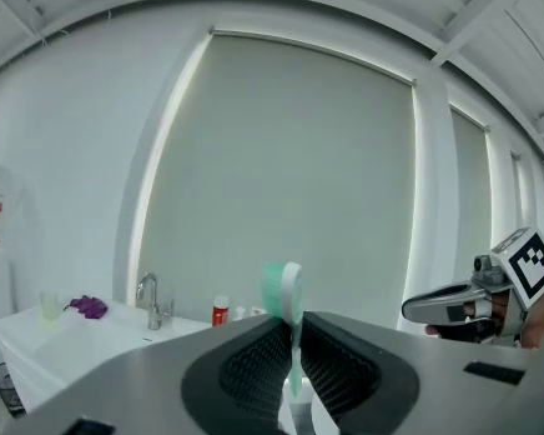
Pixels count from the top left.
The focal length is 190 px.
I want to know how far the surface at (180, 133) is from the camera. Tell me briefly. 37.9 inches.
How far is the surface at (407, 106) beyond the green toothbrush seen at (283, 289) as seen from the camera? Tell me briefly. 37.7 inches.
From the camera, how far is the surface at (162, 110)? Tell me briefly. 35.1 inches.
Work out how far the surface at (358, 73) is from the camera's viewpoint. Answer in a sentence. I'd estimate 41.1 inches.
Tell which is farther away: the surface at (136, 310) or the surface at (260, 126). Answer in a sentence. The farther one is the surface at (260, 126).
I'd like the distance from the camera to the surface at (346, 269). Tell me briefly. 36.8 inches from the camera.
